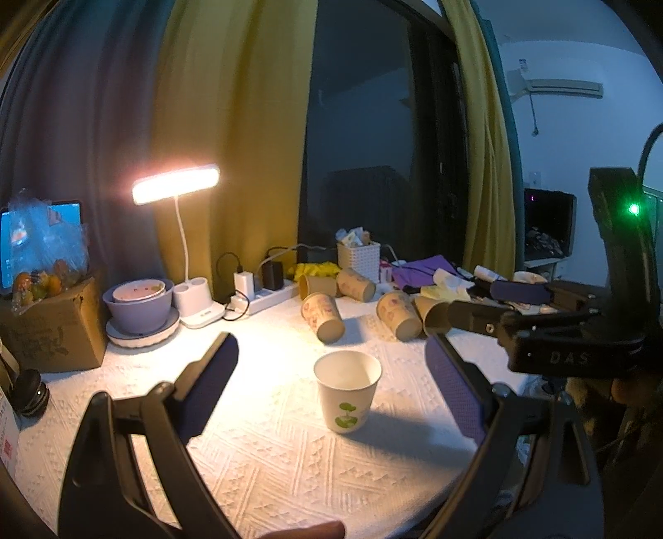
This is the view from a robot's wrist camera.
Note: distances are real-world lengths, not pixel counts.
The estimated distance from the point at x=431, y=305 to the point at x=216, y=263 is eighteen inches.
The camera is separated from the point at x=346, y=346 by seventeen inches.
Measured from the camera, the closer of the point at x=280, y=80 and the point at x=268, y=430 is the point at x=268, y=430.
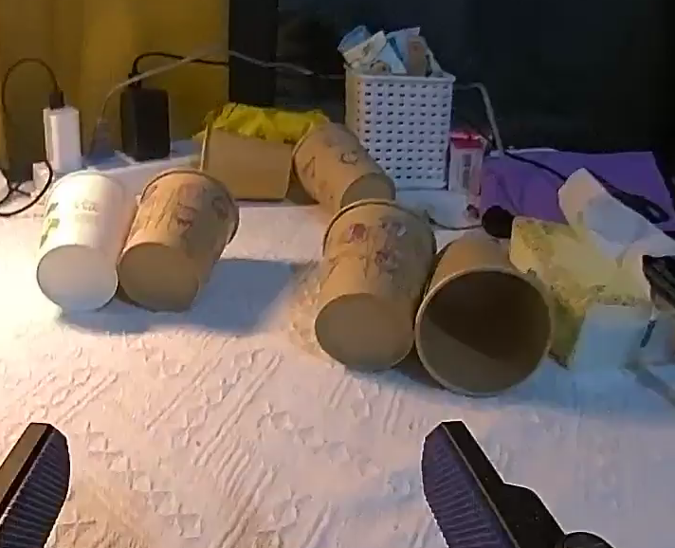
The estimated distance from the point at x=515, y=449 to the point at x=470, y=16 is twenty-five inches.
The camera is separated from the point at x=89, y=128 by twenty-one inches.
Measured from the camera, the closer of the point at x=515, y=449 and the point at x=464, y=362 is the point at x=515, y=449.
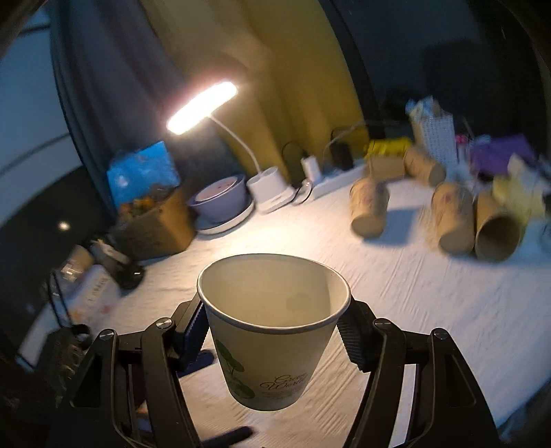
The estimated distance from the point at x=175, y=77 to the point at x=394, y=248 is twenty-four inches.
The camera is separated from the point at x=160, y=133 by twenty-one inches.
Measured from the camera, the closer of the point at x=198, y=186 and the point at x=421, y=275 is the point at x=421, y=275.
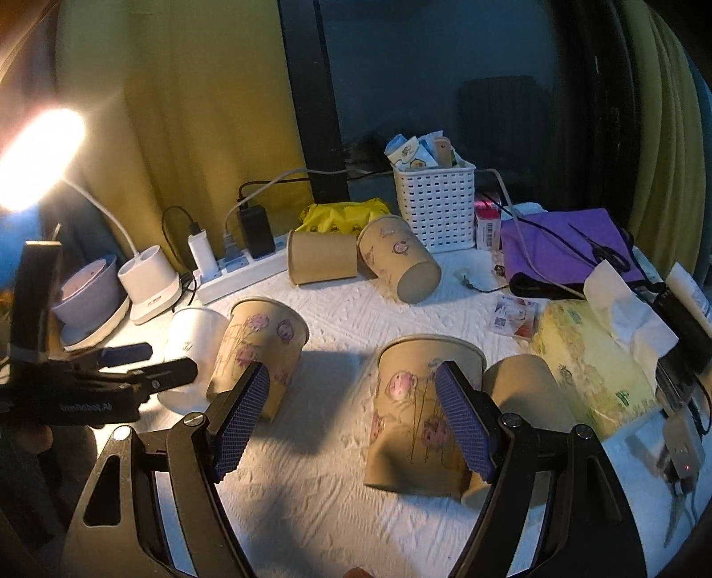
The estimated distance from the point at x=417, y=411 to the point at x=159, y=295 is sixteen inches.
The camera is separated from the point at x=223, y=169 by thirteen inches.
Measured from the camera, the closer of the point at x=159, y=295 and the point at x=557, y=221 is the point at x=557, y=221.
